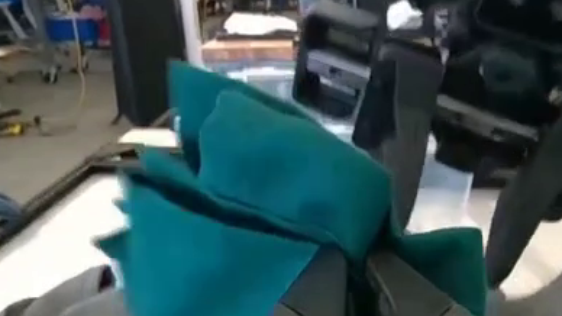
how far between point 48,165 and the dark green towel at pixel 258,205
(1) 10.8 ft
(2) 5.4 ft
1
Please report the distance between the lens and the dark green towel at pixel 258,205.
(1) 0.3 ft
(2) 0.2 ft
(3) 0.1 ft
1
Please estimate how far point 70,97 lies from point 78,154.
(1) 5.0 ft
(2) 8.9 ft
1
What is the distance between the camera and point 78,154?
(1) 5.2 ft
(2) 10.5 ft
2
